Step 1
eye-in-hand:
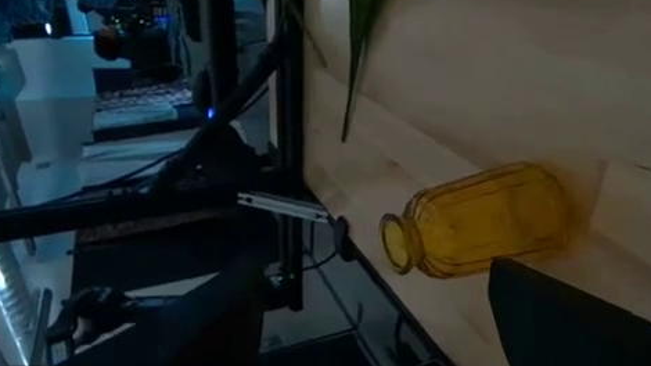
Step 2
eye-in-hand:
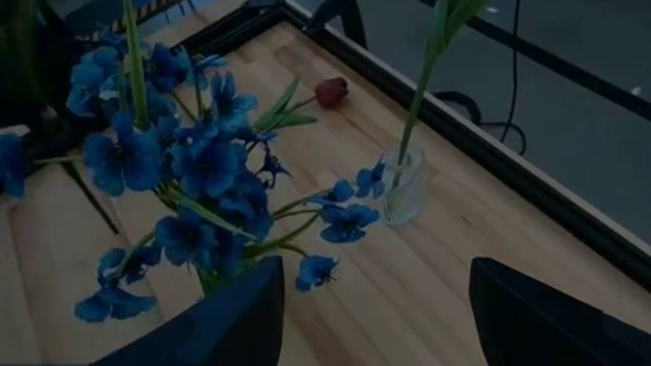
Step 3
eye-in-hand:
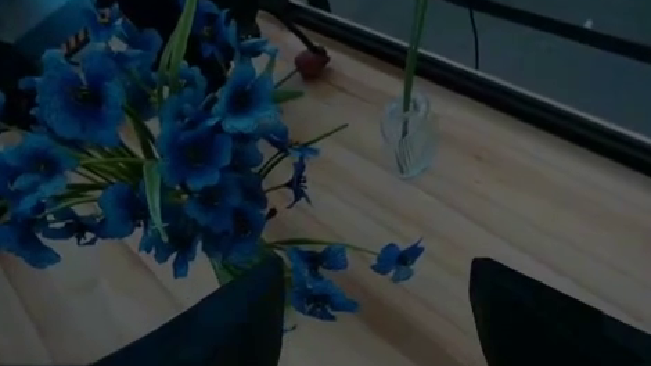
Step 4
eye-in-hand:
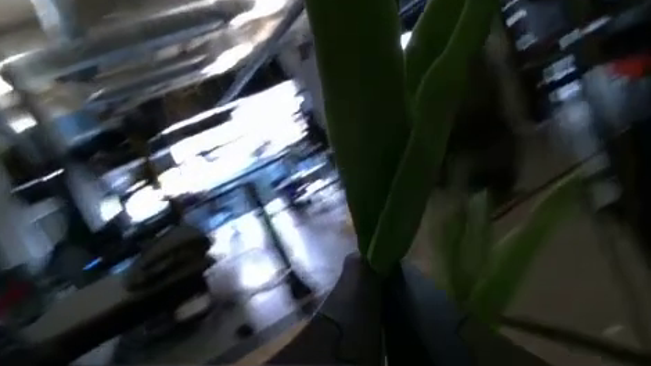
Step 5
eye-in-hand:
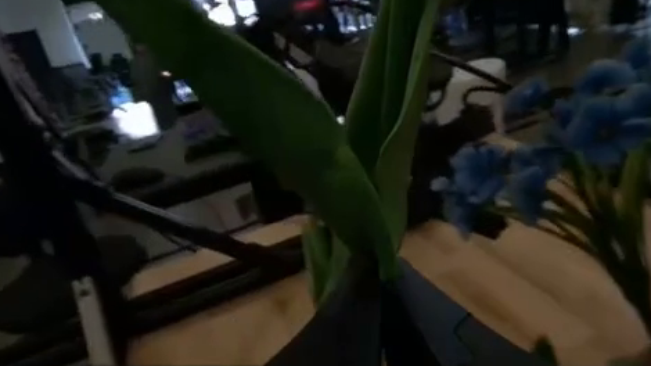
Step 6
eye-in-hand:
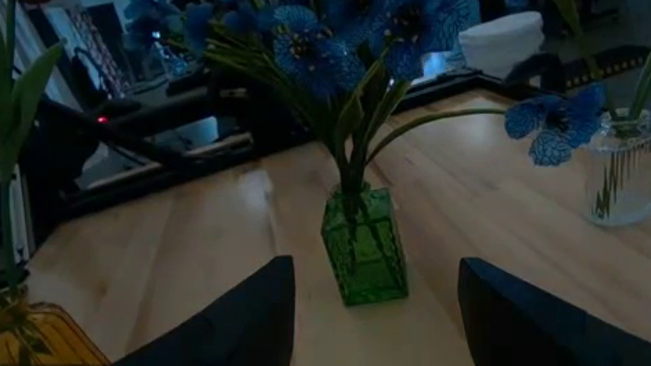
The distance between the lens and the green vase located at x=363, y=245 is 13 in.
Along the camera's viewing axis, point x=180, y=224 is 23 in out.
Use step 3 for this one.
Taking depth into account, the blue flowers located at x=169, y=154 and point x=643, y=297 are 15 in apart.
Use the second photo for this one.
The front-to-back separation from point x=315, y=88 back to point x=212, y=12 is 7 in.
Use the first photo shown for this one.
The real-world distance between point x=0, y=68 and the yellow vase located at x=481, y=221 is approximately 209 in.
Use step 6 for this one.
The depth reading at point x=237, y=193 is 25 in.
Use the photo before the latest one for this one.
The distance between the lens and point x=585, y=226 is 11 in.
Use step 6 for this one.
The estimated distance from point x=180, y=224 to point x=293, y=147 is 9 in.
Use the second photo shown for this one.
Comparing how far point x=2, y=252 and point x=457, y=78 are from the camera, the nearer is point x=2, y=252.
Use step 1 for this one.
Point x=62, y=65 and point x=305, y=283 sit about 186 in from each other.
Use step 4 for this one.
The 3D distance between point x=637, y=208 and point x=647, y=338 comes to 28 in.
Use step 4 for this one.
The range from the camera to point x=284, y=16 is 199 in.
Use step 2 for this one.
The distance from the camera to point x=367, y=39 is 82 in.
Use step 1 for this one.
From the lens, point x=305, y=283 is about 33 in away.
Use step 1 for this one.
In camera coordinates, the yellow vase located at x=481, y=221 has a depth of 10 in.
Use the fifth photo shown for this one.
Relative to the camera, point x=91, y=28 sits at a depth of 164 in.
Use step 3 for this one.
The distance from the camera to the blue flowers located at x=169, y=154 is 8 in.
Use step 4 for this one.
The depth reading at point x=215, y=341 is 129 in.
